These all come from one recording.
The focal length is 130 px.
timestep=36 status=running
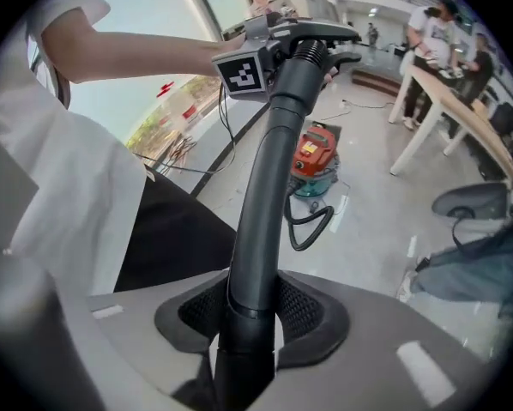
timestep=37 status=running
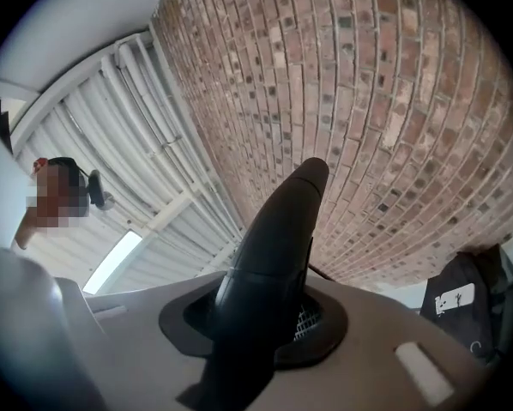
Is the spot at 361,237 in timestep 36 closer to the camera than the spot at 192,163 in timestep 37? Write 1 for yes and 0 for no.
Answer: 1
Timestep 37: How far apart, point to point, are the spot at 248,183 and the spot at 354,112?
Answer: 99.0 cm
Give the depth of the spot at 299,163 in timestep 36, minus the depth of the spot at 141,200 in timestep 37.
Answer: -68.4 cm
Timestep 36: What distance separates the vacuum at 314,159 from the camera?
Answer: 57.3 cm
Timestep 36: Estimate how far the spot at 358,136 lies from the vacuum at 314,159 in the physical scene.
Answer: 97.7 cm
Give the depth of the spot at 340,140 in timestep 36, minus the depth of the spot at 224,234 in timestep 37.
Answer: -119.4 cm
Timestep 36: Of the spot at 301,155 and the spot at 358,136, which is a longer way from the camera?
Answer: The spot at 358,136
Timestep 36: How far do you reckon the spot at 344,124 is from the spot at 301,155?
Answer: 107.7 cm
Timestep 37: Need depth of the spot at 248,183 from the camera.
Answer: 121.5 cm
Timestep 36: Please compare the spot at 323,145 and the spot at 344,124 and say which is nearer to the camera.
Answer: The spot at 323,145
